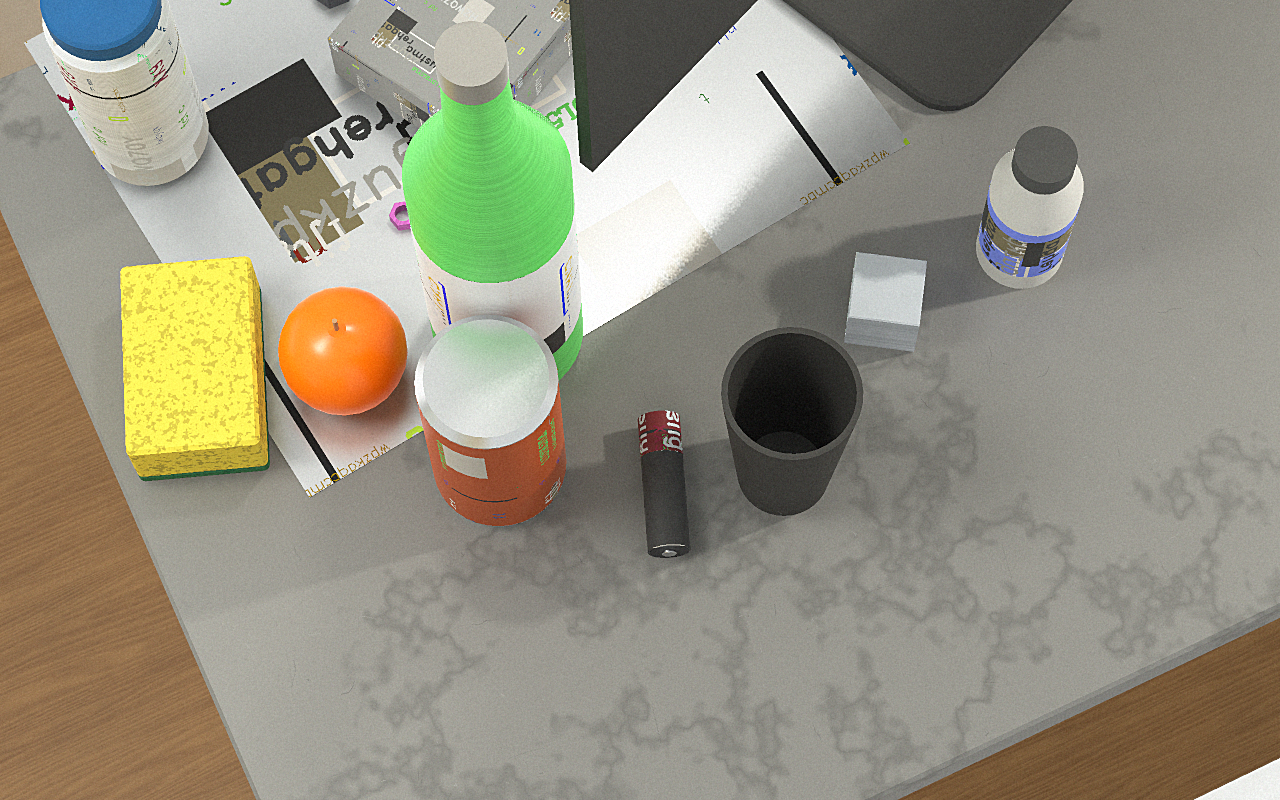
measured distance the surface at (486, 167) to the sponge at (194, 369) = 0.8 ft.
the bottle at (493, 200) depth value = 4.1 ft.
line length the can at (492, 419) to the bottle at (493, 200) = 0.4 ft.
